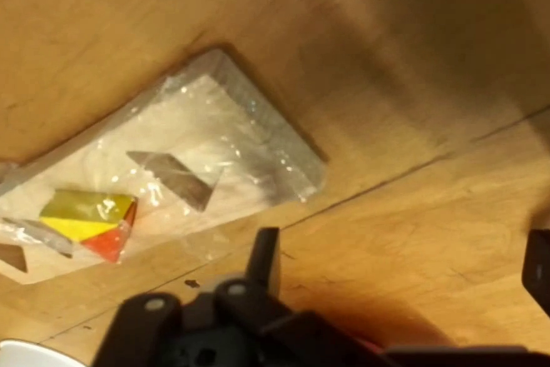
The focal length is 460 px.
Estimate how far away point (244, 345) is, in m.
0.108
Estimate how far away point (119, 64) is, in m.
0.145
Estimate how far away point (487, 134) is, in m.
0.137
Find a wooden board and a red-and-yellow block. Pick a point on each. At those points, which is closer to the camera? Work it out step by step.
Wooden board: pixel (203, 121), depth: about 13.7 cm
Red-and-yellow block: pixel (91, 215), depth: about 16.9 cm
Comparison: 13.7 < 16.9
Answer: wooden board
